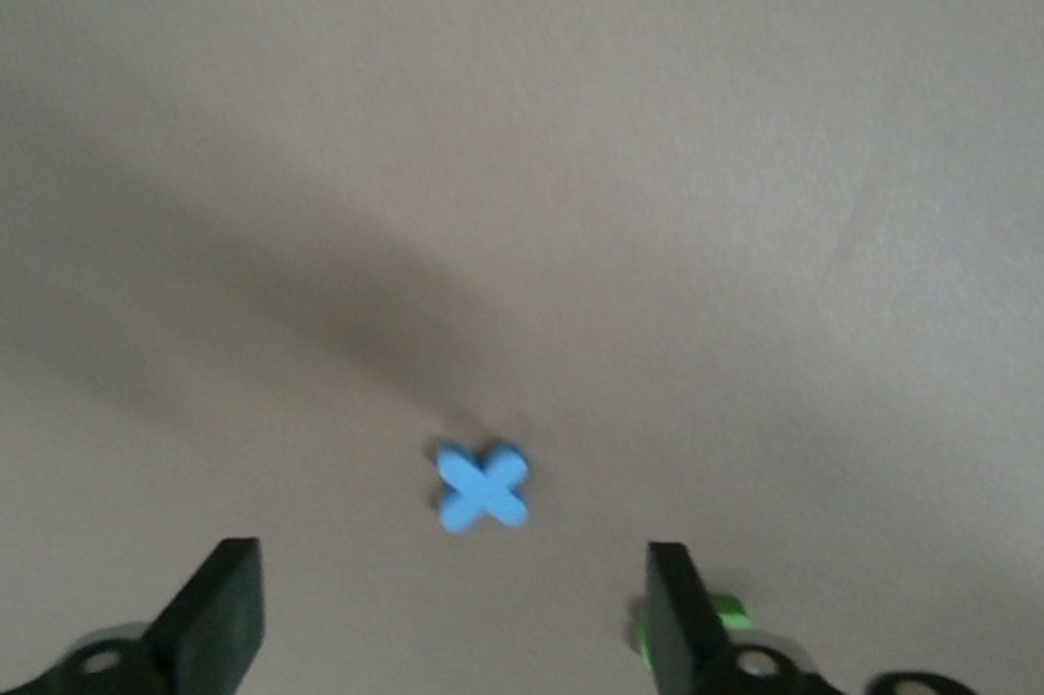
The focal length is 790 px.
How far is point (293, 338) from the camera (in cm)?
20.9
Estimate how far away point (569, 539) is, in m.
0.234
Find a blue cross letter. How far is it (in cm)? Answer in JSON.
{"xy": [482, 486], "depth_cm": 22.1}
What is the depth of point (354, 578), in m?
0.233
